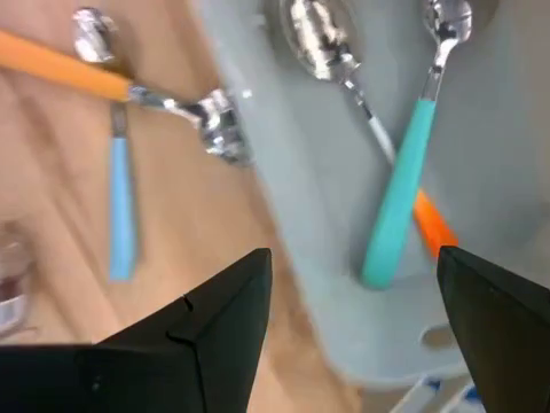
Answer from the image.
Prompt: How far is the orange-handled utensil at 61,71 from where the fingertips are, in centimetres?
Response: 21.1 centimetres

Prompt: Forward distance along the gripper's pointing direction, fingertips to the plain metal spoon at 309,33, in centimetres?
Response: 10.6 centimetres

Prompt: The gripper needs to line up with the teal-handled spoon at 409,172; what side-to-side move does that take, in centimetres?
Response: Right 3.3 centimetres

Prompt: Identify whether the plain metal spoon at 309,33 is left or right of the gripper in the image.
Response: Left

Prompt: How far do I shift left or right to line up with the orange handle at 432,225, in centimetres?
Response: Right 4.8 centimetres

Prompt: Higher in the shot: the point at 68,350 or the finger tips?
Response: The finger tips

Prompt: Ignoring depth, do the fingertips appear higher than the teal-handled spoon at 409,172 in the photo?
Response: No

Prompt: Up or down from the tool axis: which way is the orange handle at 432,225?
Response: Down

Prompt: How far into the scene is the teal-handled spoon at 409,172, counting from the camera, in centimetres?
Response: 20.1 centimetres

